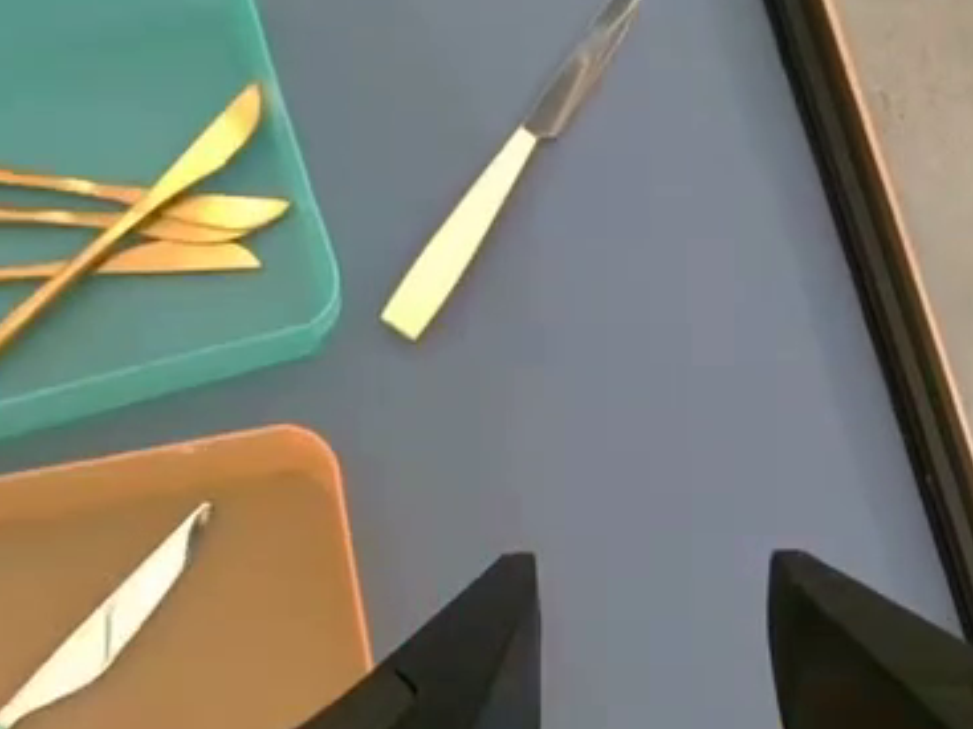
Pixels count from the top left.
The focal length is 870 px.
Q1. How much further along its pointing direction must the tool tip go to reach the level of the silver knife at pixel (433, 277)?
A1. about 29 cm

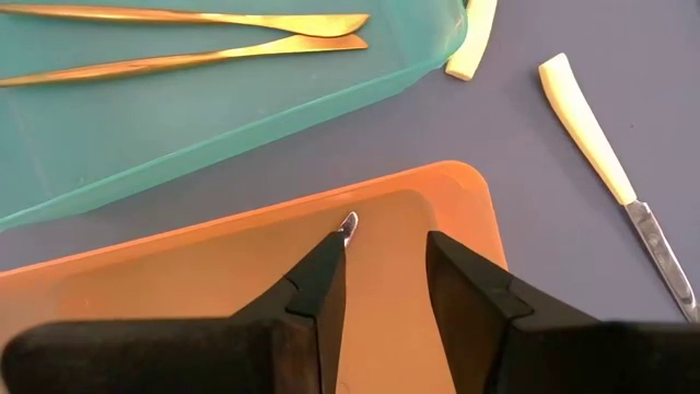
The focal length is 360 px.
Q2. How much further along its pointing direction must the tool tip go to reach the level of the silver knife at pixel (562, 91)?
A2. about 14 cm

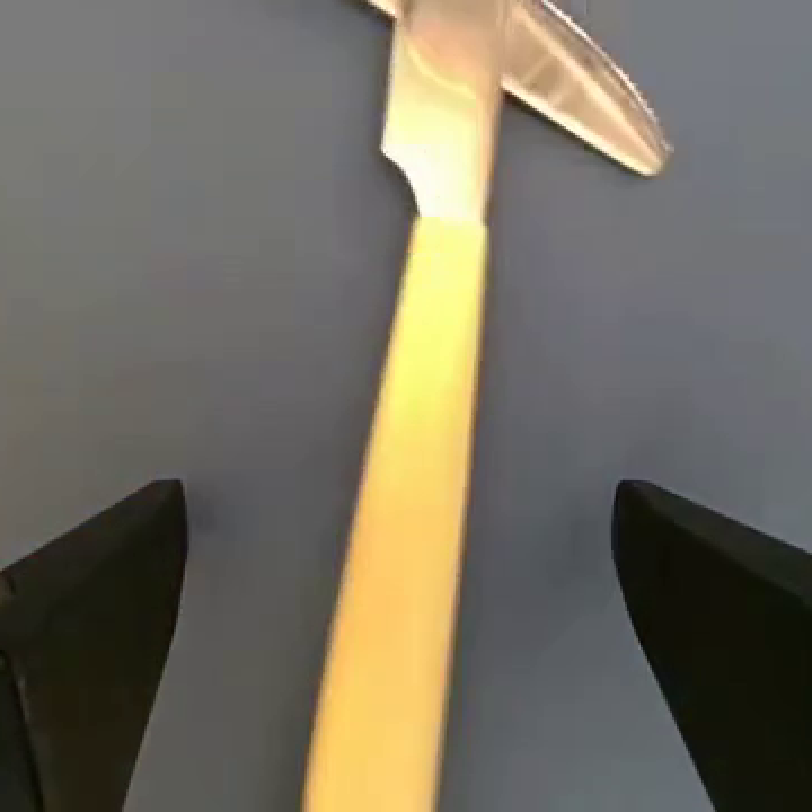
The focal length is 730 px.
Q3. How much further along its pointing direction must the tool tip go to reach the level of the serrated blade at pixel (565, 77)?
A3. about 2 cm

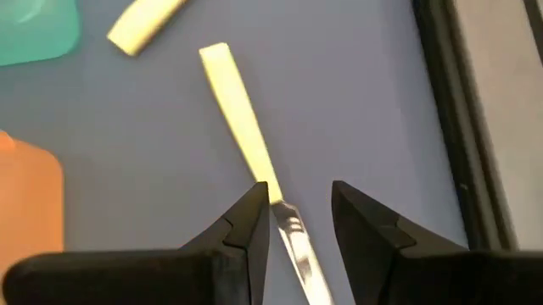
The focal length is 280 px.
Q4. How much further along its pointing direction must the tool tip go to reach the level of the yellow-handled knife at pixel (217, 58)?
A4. about 9 cm

